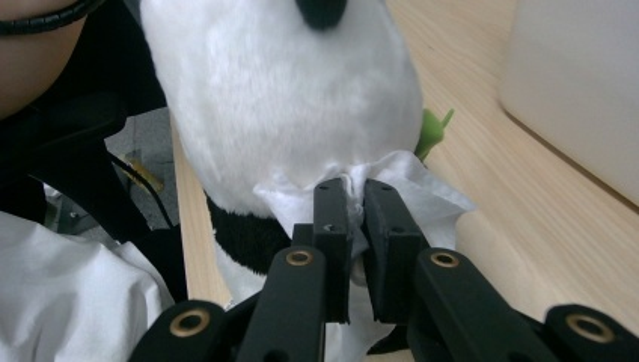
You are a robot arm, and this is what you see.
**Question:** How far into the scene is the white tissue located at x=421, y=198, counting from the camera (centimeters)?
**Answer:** 12.2

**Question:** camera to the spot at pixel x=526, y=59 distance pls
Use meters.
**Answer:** 0.259

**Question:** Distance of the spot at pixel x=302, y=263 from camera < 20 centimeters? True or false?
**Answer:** True.

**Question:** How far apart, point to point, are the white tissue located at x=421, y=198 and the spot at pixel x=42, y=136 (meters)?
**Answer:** 0.482

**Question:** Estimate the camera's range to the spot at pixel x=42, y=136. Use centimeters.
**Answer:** 40.7

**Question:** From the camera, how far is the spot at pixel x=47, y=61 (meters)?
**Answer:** 0.306

